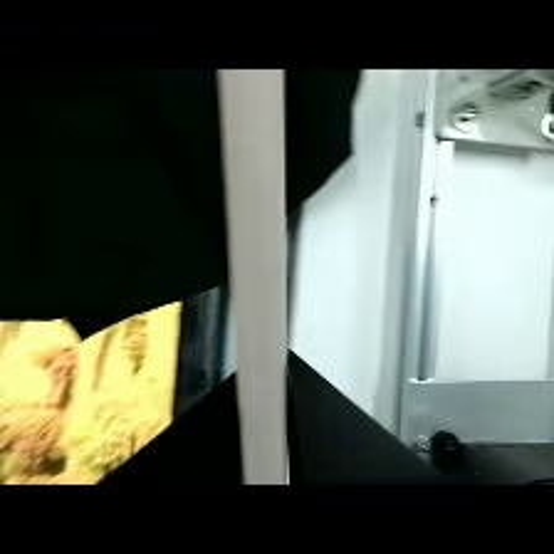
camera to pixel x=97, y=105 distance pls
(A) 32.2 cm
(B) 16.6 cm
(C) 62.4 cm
A
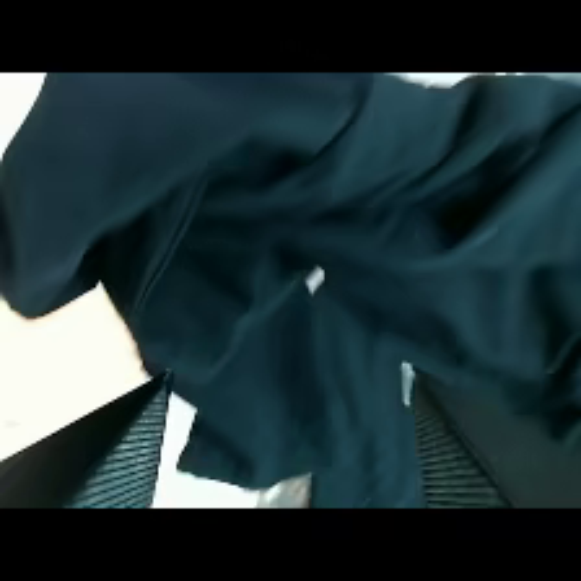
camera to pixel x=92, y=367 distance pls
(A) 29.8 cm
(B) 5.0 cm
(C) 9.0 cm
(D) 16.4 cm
A
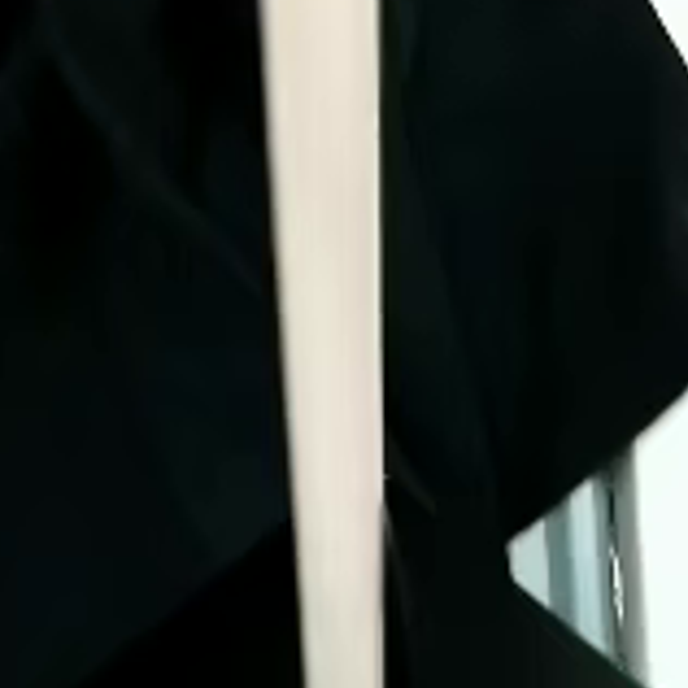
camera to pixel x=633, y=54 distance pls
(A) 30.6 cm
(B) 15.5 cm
A
